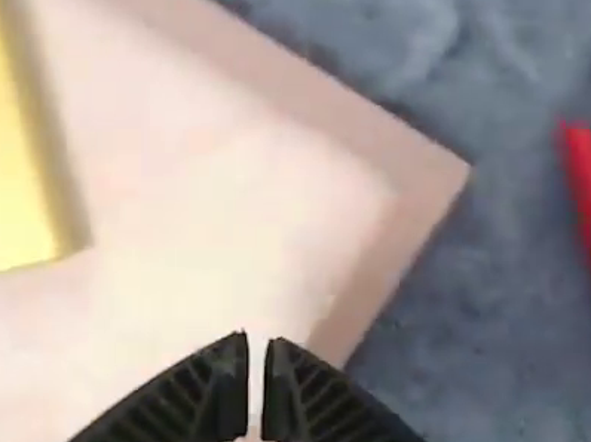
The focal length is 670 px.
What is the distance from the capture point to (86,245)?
0.493 feet

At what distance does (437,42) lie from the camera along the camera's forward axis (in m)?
0.146

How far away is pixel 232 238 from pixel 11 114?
0.176ft

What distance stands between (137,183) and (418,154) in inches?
2.41

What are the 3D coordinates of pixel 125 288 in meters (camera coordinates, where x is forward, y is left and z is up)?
(0.150, 0.038, -0.015)

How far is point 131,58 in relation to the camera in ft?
0.476

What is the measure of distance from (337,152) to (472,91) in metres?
0.032

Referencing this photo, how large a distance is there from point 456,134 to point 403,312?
4.2cm

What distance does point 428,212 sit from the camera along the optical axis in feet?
0.481

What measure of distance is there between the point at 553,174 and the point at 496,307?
0.105 feet

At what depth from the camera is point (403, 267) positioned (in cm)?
14.9

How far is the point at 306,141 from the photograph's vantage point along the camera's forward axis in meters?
0.147

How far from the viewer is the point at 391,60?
0.480 feet

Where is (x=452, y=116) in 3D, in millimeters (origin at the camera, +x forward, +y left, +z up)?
(148, -34, 23)

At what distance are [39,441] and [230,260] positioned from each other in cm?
6.3

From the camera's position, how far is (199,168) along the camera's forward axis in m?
0.148

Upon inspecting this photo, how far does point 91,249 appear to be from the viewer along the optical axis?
15.0cm

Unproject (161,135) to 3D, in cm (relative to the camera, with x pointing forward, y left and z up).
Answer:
(14.7, 2.9, 1.9)
